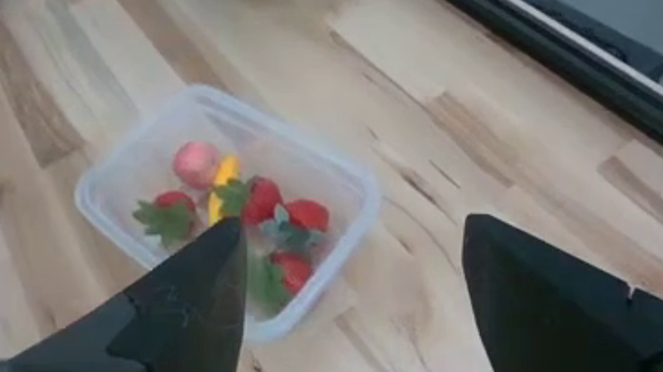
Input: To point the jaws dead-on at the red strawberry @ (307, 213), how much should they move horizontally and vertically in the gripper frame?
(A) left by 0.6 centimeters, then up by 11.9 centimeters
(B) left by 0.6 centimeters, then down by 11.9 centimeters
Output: (B)
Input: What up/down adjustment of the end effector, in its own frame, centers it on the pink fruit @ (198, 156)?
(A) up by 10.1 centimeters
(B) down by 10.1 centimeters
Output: (B)
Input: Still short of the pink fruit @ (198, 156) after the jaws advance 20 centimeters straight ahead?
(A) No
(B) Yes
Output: (B)
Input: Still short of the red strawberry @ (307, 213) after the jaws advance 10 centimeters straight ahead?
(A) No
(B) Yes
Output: (B)
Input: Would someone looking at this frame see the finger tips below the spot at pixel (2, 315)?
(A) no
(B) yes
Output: (A)
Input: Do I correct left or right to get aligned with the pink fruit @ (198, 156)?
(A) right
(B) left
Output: (B)
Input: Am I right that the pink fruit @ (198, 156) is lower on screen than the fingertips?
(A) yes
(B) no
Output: (B)
